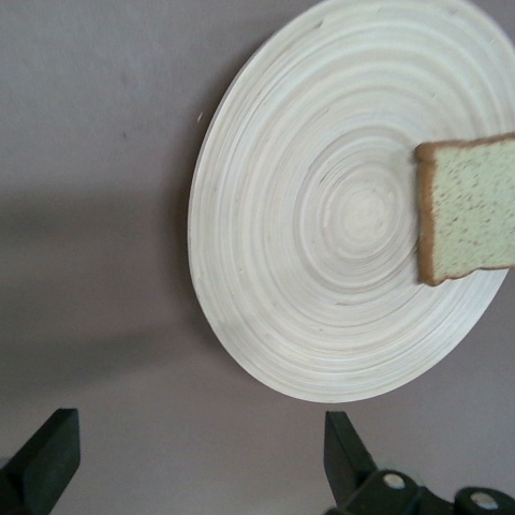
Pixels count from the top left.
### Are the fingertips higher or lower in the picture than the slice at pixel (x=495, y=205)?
lower

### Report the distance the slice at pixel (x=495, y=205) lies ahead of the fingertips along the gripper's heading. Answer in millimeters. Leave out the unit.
167

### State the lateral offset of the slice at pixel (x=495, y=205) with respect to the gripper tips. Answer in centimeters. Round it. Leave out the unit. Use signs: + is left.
-22

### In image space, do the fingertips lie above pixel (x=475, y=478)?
yes

